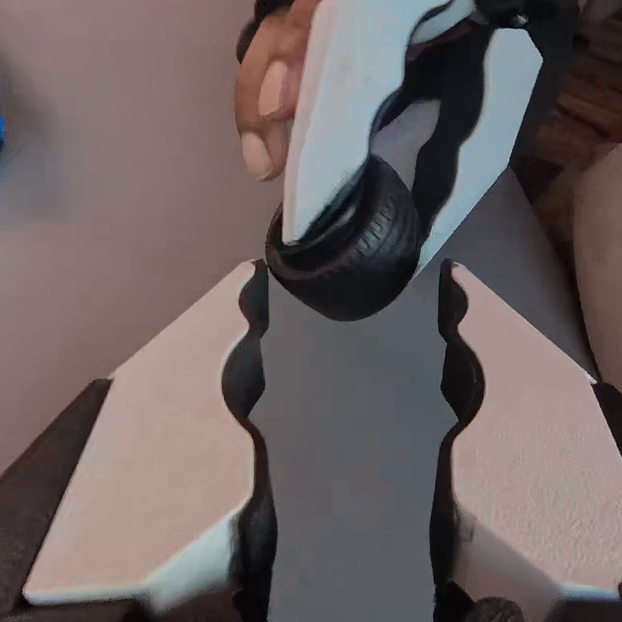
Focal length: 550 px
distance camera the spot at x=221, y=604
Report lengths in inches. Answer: Somewhere near 2.4 in.
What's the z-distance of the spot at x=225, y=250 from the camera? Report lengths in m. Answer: Somewhere near 0.238 m.
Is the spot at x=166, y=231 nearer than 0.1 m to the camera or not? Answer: no
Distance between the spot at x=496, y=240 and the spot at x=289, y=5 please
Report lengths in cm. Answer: They're about 18.9 cm apart.
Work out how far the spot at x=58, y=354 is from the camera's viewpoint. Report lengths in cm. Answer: 18.6 cm or so.
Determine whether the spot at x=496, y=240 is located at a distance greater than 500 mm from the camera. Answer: no
